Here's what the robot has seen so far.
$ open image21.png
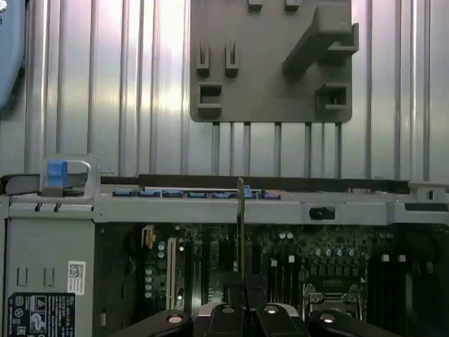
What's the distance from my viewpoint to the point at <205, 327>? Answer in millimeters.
113 mm
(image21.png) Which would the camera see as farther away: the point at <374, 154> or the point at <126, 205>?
the point at <374, 154>
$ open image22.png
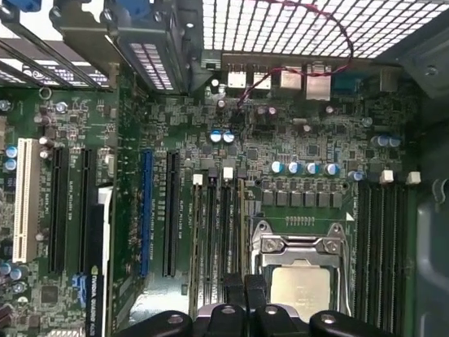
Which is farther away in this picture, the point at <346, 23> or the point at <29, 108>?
the point at <29, 108>
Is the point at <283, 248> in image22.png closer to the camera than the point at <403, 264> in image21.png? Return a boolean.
true
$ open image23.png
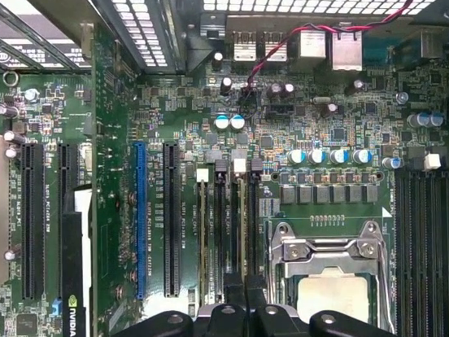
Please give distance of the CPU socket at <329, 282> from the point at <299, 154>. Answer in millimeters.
79 mm
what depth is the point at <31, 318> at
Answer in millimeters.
189 mm
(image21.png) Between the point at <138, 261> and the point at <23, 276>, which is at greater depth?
the point at <138, 261>
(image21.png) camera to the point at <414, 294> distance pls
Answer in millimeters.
391 mm
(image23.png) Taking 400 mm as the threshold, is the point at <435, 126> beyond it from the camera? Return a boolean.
false
